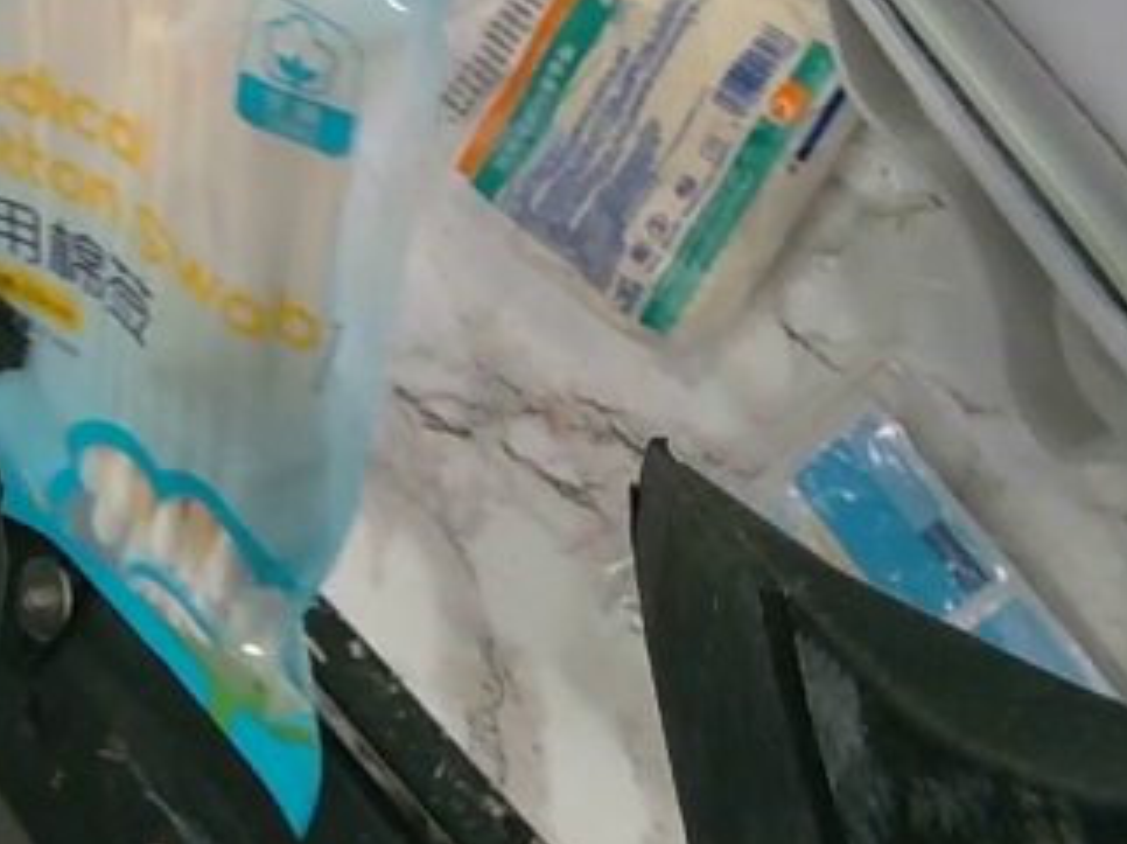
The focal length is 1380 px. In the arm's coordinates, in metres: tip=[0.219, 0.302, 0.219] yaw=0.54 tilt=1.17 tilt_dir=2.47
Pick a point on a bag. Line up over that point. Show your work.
Bag: pixel (169, 131)
Where the gripper would land: (929, 508)
Gap right in the image ≈ -0.015 m
Gap up in the image ≈ 0.041 m
Image right, in the arm's axes = (cos(yaw), sin(yaw)) = (cos(0.54), sin(0.54)) = (0.858, 0.514)
Image up, in the arm's axes = (-sin(yaw), cos(yaw)) = (-0.514, 0.858)
Move = gap right × image right + gap up × image up = -0.015 × (0.858, 0.514) + 0.041 × (-0.514, 0.858) = (-0.034, 0.027) m
New position = tip + move = (0.219, 0.302) + (-0.034, 0.027) = (0.185, 0.329) m
Distance to move = √((-0.034)² + 0.027²) = 0.043 m
Lined up to begin with (within 0.02 m)? 0.043 ≥ 0.02, so no
